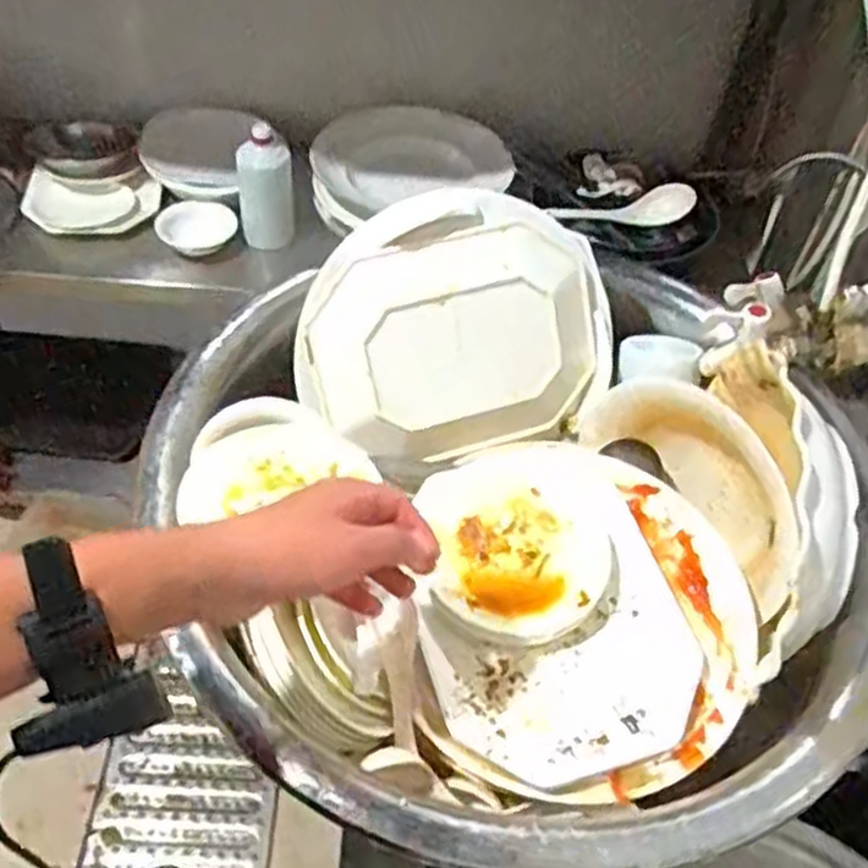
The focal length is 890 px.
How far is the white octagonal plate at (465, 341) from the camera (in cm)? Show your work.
Endpoints: (301, 343), (594, 343)
True size ≈ 25.4 cm
Size in pixels = 594 - 301 = 293 px
Depth = focal length · true size / size in pixels = 890 · 25.4 / 293 = 77.2 cm
